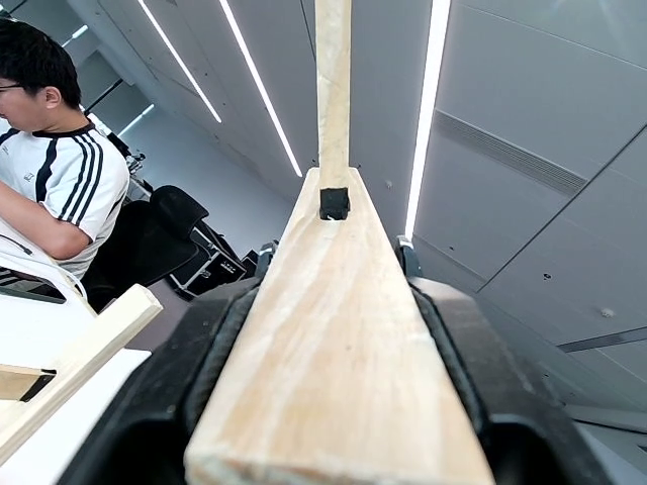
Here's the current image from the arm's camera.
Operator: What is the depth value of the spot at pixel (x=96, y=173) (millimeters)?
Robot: 894
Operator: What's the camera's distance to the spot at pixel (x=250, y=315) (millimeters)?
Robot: 71
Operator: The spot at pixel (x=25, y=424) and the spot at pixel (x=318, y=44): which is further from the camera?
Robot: spot at pixel (x=25, y=424)
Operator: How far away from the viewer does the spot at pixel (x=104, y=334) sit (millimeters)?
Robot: 273
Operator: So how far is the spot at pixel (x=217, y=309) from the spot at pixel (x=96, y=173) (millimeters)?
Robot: 1089
